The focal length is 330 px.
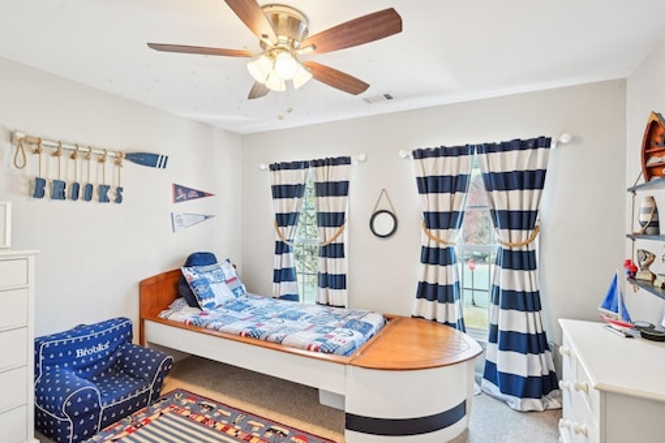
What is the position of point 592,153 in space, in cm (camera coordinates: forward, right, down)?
(250, 197, -52)

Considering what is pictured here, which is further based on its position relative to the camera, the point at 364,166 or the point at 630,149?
the point at 364,166

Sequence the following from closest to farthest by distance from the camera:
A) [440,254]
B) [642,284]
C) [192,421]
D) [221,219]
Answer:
[642,284] < [192,421] < [440,254] < [221,219]

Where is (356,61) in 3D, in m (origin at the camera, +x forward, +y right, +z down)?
(2.20, 0.16, -1.06)

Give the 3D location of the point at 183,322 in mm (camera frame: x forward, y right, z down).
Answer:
(2839, -1275, 865)

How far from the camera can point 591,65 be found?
7.35ft

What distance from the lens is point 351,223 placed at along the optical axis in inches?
134

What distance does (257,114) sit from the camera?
10.8ft

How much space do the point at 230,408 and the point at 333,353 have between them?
965 millimetres

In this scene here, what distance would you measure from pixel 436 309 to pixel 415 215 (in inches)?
34.0

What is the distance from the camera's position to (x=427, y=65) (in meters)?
2.26

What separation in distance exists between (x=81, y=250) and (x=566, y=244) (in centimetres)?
378

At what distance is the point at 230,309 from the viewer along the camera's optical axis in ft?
10.3

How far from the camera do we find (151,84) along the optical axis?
2599mm

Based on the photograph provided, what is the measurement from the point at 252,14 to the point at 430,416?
7.78ft

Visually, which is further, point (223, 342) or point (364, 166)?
point (364, 166)

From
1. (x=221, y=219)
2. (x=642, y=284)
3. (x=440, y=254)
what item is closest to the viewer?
(x=642, y=284)

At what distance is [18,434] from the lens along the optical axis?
6.19ft

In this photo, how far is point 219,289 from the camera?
3305 mm

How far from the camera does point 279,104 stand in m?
3.05

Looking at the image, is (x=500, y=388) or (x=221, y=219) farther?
(x=221, y=219)

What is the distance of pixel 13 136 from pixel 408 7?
104 inches

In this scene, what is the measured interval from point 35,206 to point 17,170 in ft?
0.86
